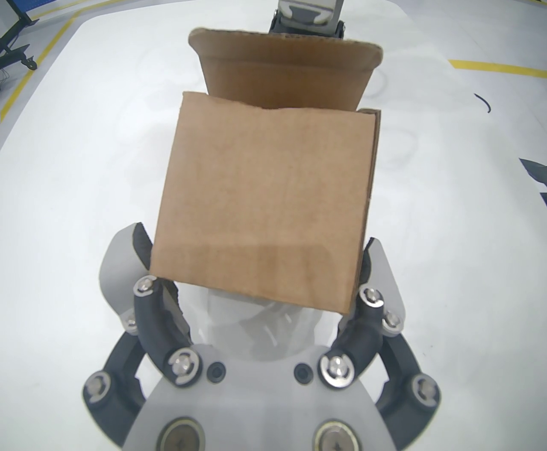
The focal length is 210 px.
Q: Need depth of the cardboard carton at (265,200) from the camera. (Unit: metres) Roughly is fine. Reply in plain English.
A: Measured from the camera, the cardboard carton at (265,200) is 0.08 metres away.
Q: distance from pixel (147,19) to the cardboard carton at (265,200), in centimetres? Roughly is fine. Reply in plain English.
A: The straight-line distance between pixel (147,19) and the cardboard carton at (265,200) is 46 centimetres.
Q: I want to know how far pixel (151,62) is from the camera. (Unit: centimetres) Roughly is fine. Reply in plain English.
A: From where the picture was taken, pixel (151,62) is about 26 centimetres away.
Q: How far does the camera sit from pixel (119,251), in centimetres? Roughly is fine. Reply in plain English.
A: The depth of pixel (119,251) is 9 centimetres.
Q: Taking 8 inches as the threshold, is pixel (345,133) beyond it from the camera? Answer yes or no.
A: No
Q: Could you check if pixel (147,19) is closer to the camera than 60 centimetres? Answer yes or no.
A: Yes
